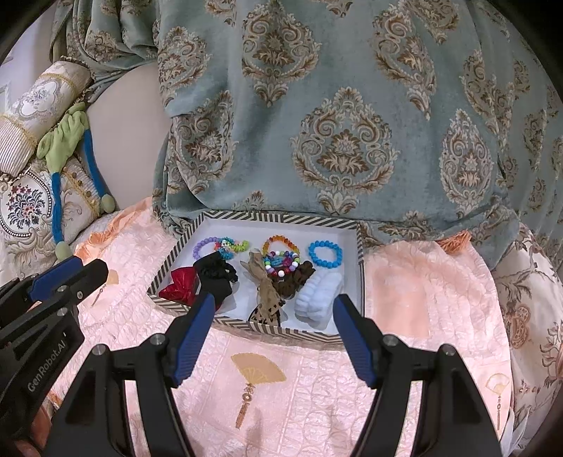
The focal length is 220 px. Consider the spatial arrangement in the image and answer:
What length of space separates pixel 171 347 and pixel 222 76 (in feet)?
1.76

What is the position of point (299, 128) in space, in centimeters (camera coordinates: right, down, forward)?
(5.4, -22.1, 38.6)

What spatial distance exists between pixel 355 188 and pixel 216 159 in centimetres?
31.1

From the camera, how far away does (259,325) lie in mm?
252

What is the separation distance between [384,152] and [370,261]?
210 mm

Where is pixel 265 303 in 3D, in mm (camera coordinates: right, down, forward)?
(-10, 86, 286)

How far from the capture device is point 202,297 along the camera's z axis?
0.352 feet

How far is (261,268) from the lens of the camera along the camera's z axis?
1.086 ft

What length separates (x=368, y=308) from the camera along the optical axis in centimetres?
28.7

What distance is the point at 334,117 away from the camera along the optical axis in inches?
14.26

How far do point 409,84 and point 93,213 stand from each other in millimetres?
1010

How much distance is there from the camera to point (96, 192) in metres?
0.62

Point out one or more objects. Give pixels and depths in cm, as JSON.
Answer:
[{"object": "white scrunchie", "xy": [318, 294], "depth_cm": 27.4}, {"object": "bedspread", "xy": [405, 281], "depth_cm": 31.0}, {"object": "black scrunchie", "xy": [215, 278], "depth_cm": 31.2}, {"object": "red bow", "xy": [181, 287], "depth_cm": 32.2}, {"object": "gold fan motif", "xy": [259, 367], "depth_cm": 23.6}]

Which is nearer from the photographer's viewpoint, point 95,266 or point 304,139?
point 95,266

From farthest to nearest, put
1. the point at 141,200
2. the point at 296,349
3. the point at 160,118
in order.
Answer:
the point at 141,200 → the point at 160,118 → the point at 296,349

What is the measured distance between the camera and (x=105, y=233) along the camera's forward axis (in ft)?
1.65

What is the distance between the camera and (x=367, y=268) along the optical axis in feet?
1.15

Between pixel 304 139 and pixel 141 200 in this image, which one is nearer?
pixel 304 139
